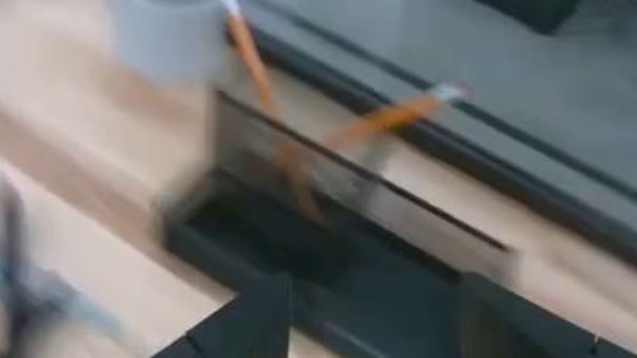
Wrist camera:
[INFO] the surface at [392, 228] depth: 37.4 cm
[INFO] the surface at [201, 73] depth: 45.4 cm
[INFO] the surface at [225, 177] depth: 34.4 cm
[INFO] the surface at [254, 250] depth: 33.8 cm
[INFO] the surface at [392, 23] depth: 231.0 cm
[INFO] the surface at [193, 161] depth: 39.1 cm
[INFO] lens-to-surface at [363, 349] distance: 30.7 cm
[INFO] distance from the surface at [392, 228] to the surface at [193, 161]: 15.7 cm
